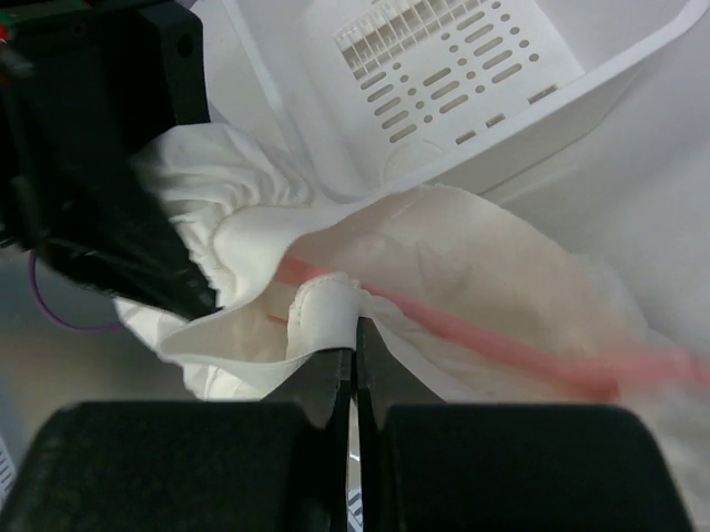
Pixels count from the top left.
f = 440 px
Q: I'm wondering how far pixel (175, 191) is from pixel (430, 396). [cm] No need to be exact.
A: 13 centimeters
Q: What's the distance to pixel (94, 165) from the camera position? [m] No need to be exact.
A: 0.14 meters
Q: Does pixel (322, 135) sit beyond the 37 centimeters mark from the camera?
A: Yes
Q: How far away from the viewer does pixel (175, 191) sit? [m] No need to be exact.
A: 0.16 meters
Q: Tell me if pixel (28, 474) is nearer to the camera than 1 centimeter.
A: No
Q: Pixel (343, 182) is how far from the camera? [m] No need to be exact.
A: 0.48 meters
